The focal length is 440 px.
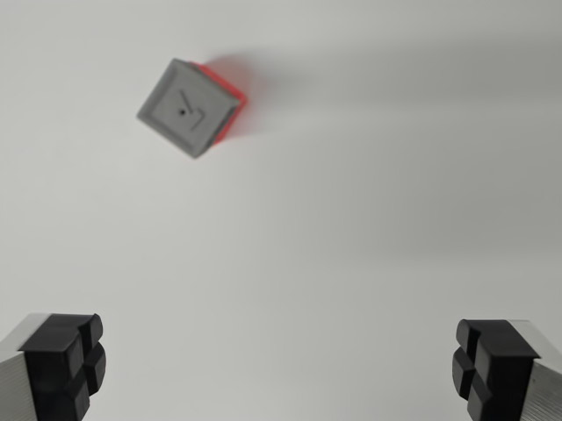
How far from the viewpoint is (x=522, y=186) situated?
458 millimetres

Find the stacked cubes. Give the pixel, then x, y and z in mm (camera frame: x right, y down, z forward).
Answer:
(191,106), at (-74, -81, 344)

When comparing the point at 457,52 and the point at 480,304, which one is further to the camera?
the point at 480,304

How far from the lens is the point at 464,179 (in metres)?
0.457

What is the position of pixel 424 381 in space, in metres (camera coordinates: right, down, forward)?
(0.157, 0.195, 0.516)

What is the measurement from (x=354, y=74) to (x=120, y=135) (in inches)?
9.51

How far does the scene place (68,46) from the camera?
0.433 metres

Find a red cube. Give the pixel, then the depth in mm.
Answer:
(229, 100), 341 mm

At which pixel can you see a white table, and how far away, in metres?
(351,218), 0.470 metres

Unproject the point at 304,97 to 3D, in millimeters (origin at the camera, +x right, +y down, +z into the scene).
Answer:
(16, -113, 440)

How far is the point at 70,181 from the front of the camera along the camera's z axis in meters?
0.467

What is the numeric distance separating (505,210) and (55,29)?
0.482 m

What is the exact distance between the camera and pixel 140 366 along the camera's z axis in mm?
519

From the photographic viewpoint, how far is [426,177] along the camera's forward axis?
18.00 inches

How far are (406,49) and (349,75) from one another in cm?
5.9

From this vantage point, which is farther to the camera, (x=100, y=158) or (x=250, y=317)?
(x=250, y=317)

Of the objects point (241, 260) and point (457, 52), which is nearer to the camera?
point (457, 52)

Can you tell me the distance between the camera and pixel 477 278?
0.483m

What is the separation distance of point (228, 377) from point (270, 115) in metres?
0.304

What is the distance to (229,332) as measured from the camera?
0.506 metres
